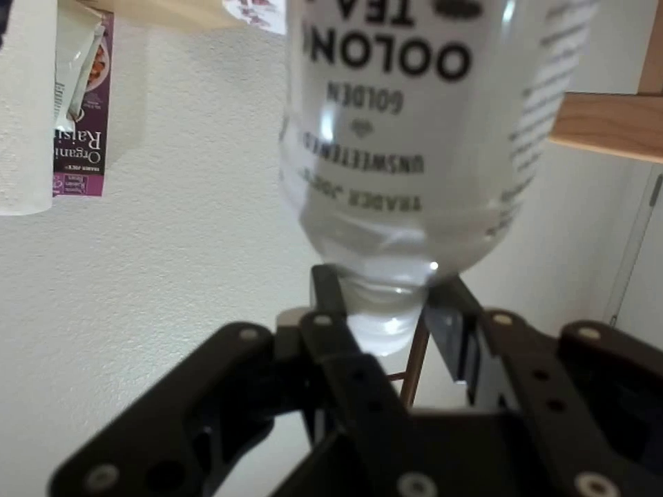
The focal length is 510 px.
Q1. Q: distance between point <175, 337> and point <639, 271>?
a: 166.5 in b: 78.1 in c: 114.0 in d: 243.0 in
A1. b

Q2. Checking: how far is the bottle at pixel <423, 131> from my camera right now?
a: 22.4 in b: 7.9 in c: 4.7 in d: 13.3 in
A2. c

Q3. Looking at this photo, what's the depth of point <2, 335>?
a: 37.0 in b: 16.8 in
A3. a

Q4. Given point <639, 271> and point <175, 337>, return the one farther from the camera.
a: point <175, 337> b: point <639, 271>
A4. b

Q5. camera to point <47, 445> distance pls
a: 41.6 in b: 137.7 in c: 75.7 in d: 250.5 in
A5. a

